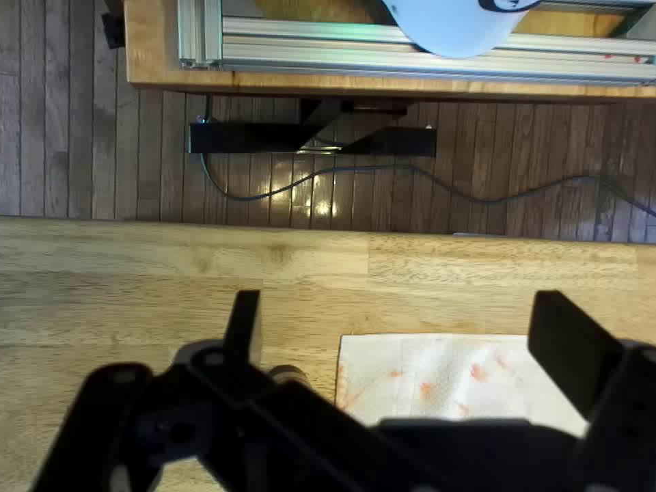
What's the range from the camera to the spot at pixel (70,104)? Looks like 125.7 cm.
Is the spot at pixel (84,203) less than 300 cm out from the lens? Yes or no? yes
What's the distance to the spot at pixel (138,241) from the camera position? The spot at pixel (138,241) sits about 44.0 cm away.
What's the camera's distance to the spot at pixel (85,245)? Its depth is about 43.3 cm.
